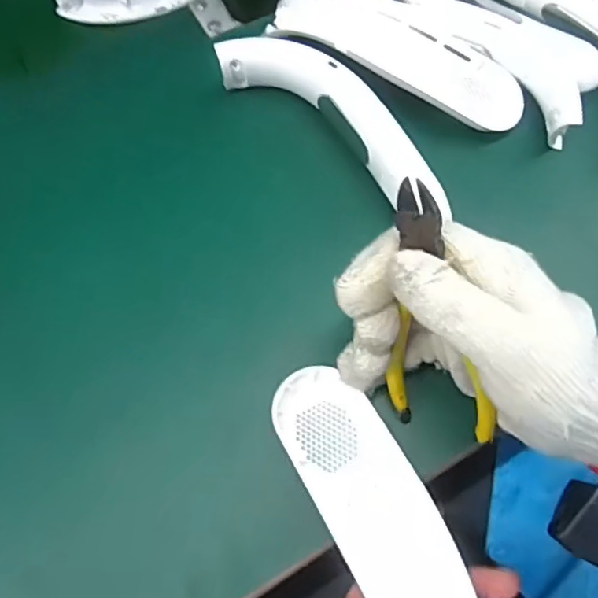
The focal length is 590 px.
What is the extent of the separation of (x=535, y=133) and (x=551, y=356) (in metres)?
0.22

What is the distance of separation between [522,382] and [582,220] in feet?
0.68

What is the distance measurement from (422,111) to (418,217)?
176 mm

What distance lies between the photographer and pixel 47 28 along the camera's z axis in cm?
47.3

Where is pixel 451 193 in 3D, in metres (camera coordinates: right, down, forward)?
(0.109, -0.076, 0.407)

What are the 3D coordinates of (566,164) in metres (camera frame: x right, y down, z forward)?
(0.194, -0.098, 0.405)

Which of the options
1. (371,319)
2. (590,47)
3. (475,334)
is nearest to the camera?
(475,334)

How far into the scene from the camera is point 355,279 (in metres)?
0.28

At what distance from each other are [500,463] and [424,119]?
0.34 meters

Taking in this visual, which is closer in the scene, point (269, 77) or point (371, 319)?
point (371, 319)

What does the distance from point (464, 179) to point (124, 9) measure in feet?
0.99

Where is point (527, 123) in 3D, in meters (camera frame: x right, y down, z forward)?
(0.165, -0.127, 0.403)

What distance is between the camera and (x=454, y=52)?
40.5cm

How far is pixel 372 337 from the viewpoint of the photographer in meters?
0.29

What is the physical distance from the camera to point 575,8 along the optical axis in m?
0.40

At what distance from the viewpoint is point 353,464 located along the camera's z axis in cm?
34.0

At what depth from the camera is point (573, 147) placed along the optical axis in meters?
0.40

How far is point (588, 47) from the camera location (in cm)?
39.0

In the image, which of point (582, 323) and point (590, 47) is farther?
point (590, 47)

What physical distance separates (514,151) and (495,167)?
0.72 inches

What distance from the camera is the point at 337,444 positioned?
13.69 inches

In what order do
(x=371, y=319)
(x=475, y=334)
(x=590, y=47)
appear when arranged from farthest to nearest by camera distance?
(x=590, y=47)
(x=371, y=319)
(x=475, y=334)

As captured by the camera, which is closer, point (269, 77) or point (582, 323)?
point (582, 323)
